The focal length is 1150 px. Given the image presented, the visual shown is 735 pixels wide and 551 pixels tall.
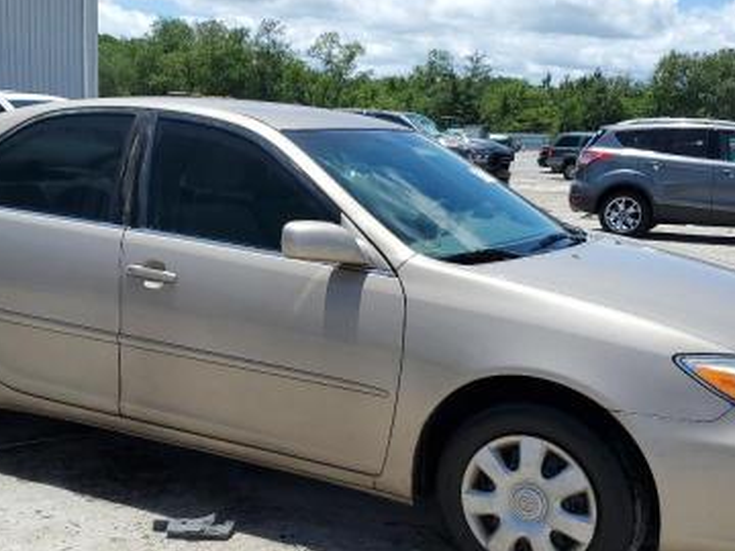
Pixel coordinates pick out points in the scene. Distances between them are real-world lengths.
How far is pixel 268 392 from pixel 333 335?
36 cm

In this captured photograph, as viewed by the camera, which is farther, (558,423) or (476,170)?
(476,170)

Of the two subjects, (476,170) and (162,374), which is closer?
(162,374)

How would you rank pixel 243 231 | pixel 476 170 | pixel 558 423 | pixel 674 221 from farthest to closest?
pixel 674 221
pixel 476 170
pixel 243 231
pixel 558 423

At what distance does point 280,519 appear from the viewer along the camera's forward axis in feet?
14.9

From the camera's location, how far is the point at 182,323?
4372 millimetres

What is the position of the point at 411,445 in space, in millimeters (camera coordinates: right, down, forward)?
(152, 591, 3959)

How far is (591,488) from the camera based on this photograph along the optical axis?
367 centimetres

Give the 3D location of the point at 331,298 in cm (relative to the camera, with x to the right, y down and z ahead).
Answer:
(-13, 8, 407)

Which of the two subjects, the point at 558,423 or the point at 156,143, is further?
the point at 156,143

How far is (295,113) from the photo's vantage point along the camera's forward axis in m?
4.87

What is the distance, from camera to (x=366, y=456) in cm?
405

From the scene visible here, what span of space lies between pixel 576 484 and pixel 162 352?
169cm

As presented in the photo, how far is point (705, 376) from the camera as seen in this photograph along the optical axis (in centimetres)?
359

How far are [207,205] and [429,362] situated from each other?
1.18 metres

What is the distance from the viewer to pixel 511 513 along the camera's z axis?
12.5 feet

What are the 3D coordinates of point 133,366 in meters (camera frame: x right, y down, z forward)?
(-0.92, 0.36, 4.51)

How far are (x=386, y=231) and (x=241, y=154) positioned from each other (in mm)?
724

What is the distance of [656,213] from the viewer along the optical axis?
662 inches

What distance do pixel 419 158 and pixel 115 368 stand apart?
1545 millimetres

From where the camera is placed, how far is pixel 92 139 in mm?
4839

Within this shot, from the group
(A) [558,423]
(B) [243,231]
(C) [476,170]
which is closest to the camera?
(A) [558,423]

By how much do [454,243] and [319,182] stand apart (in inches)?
21.6
